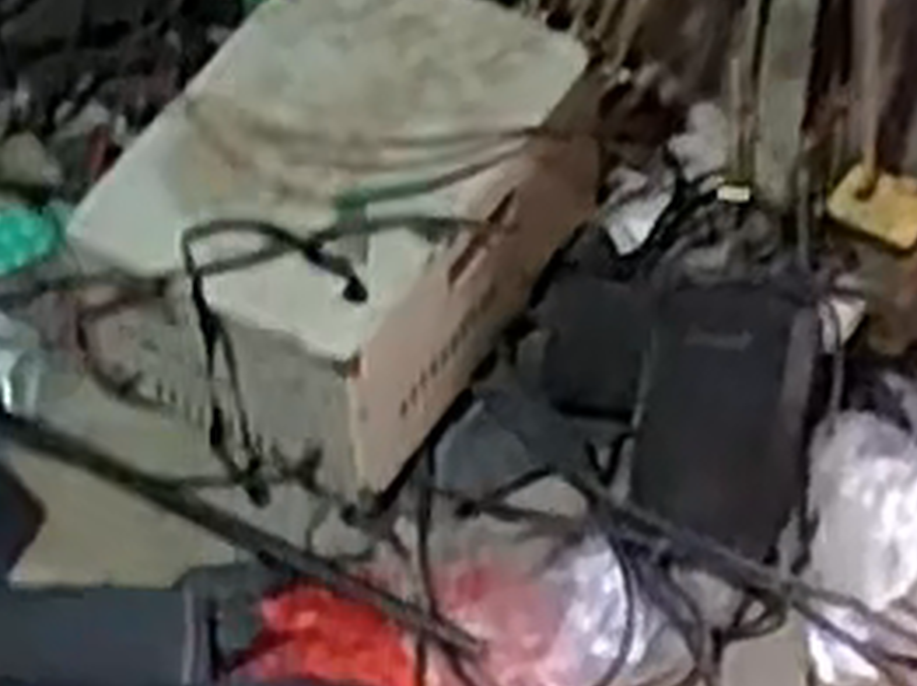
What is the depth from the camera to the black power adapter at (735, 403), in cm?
122.5
